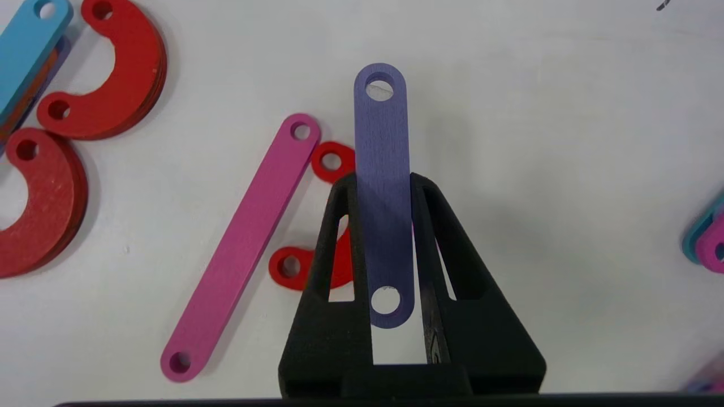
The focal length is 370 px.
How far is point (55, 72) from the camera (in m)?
0.173
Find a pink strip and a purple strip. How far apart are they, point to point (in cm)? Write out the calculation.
Pink strip: at (244, 243), depth ~ 16.3 cm
Purple strip: at (381, 170), depth ~ 12.0 cm
Gap in the image plane ~ 6.5 cm
Depth gap = 16.3 - 12.0 = 4.3 cm
Distance = sqrt(gap in the image plane**2 + depth gap**2) = sqrt(6.5**2 + 4.3**2) = 7.8 cm
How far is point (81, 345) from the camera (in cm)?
16.1
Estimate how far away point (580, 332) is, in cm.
17.1
